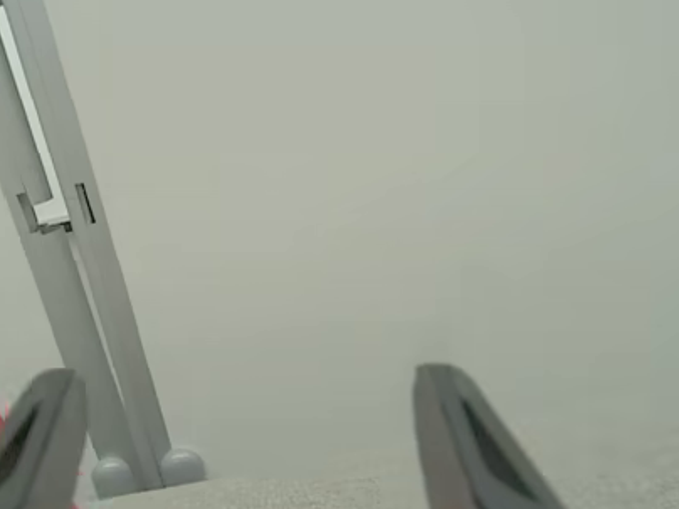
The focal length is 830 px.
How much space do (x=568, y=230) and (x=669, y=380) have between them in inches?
6.92

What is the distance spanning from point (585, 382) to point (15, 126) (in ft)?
1.815

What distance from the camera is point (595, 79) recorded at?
2.338 feet

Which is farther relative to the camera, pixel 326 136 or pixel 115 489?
pixel 115 489

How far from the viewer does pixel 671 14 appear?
704mm

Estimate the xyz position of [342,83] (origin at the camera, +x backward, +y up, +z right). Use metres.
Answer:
(-0.688, 0.137, 0.001)

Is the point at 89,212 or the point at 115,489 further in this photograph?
the point at 115,489

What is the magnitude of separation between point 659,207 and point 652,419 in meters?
0.339

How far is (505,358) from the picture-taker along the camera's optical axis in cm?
77.5

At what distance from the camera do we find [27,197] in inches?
27.25

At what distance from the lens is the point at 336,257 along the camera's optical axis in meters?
0.730

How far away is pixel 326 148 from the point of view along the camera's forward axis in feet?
2.301

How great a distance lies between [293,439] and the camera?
778 millimetres

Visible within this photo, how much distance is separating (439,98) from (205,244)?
0.227 m

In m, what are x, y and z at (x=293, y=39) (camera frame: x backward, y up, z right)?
(-0.673, 0.169, -0.038)

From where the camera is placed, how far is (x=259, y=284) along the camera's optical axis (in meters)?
0.729
